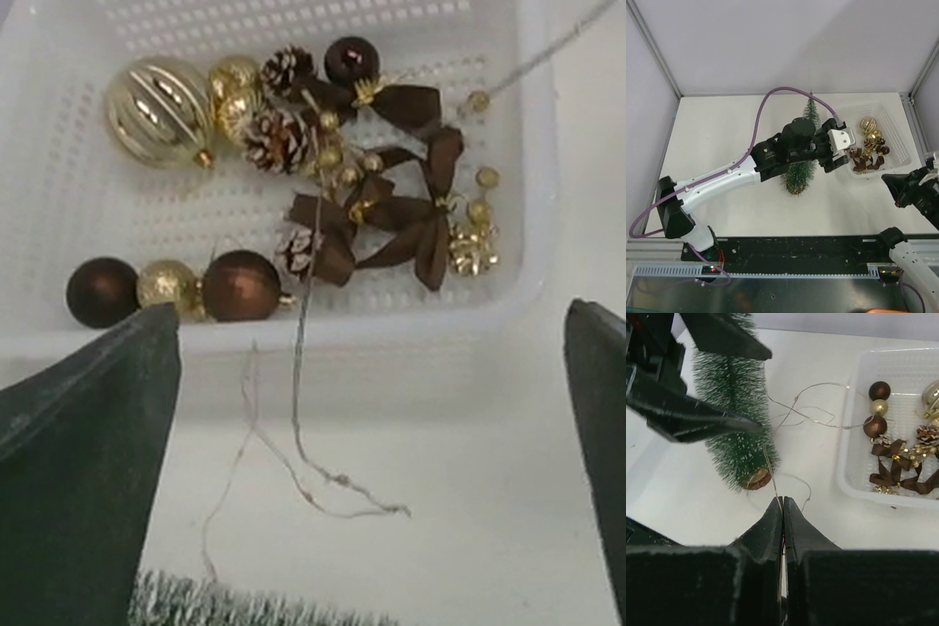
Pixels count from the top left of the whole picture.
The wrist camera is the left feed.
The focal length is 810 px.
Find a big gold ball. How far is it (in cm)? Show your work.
Position in the image: (162, 114)
Edges: (160, 56), (160, 166)
Span in pixels = 166 - 56 = 110 px
Real span: about 7.2 cm
Distance = focal length * real span / span in pixels = 810 * 7.2 / 110 = 53.0 cm
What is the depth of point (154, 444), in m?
0.133
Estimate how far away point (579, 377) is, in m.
0.142
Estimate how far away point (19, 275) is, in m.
0.503
